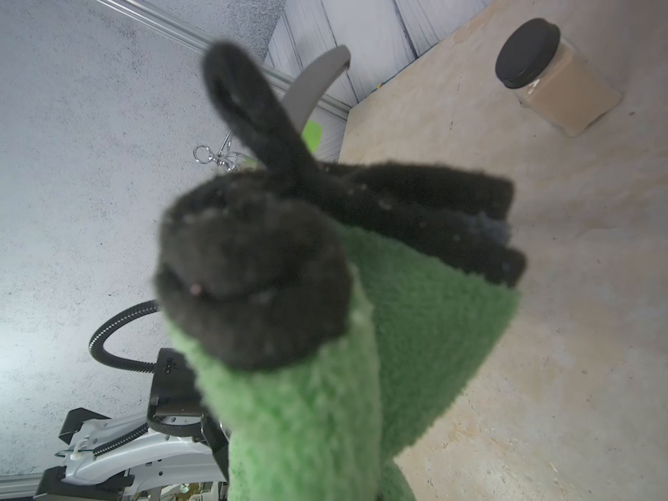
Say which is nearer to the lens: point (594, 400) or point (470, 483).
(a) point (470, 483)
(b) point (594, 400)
(b) point (594, 400)
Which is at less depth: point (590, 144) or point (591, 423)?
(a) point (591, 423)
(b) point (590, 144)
(a) point (591, 423)
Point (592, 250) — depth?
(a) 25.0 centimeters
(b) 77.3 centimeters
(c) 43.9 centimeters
(a) 25.0 centimeters
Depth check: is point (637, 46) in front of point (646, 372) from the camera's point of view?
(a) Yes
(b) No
(b) No
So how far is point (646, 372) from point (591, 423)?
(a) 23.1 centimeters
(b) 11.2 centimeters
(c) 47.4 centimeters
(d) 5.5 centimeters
(d) 5.5 centimeters
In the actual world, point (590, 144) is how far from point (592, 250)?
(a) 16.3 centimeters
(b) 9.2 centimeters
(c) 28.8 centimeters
(b) 9.2 centimeters
